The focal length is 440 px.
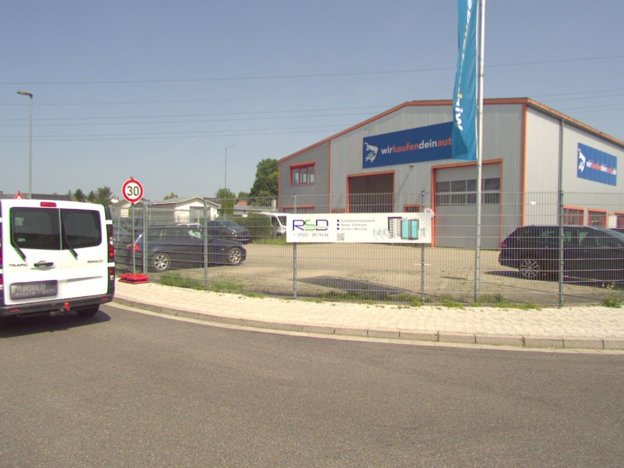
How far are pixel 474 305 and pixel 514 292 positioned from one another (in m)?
2.25

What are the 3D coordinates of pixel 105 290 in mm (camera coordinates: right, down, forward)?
(-3142, 832, 6631)

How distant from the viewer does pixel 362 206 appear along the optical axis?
116ft

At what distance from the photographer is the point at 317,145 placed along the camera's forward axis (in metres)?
33.2

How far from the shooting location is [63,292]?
20.3 ft

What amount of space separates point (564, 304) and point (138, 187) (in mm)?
10051

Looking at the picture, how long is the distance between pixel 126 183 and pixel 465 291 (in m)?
8.63

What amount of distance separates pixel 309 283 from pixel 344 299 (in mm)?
2594

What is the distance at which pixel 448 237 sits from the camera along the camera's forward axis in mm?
8143

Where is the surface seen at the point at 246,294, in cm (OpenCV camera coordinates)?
(-140, 125, 941)

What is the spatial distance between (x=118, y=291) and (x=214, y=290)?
3.24 meters

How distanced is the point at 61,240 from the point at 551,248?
9.19 m

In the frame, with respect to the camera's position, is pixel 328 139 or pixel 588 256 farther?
pixel 328 139

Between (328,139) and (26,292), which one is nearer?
(26,292)

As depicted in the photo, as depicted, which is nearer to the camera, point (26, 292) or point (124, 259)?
point (26, 292)

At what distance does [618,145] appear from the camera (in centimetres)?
3264

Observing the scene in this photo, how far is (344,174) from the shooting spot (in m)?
31.3

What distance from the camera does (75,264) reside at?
6.24 meters

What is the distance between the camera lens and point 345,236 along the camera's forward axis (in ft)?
28.0

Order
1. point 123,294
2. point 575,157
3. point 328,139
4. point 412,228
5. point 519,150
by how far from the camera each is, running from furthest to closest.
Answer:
point 328,139 > point 575,157 > point 519,150 > point 412,228 > point 123,294

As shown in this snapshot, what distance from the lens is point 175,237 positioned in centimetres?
1090

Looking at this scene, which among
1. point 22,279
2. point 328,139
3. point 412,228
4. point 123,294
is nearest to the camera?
point 22,279

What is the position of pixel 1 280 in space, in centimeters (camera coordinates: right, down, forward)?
(-407, 59, 565)
